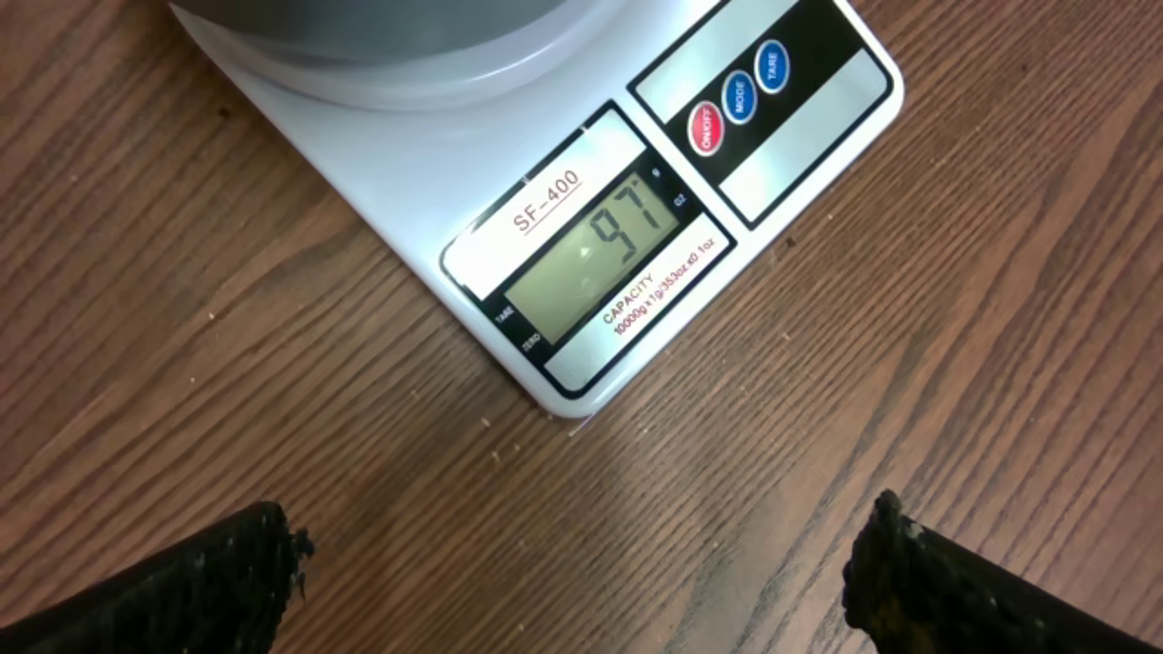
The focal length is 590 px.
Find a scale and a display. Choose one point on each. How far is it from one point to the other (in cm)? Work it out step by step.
Scale: pixel (578, 162), depth ≈ 16.6 cm
Display: pixel (615, 235), depth ≈ 16.8 cm
Offset in the image plane ≈ 2.3 cm
Depth offset = 16.8 - 16.6 = 0.2 cm
Total distance = √(offset in the image plane² + depth offset²) = √(2.3² + 0.2²) = 2.3 cm
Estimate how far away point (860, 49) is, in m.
0.179
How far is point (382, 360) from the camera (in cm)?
17.7
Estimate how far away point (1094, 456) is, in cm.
19.4
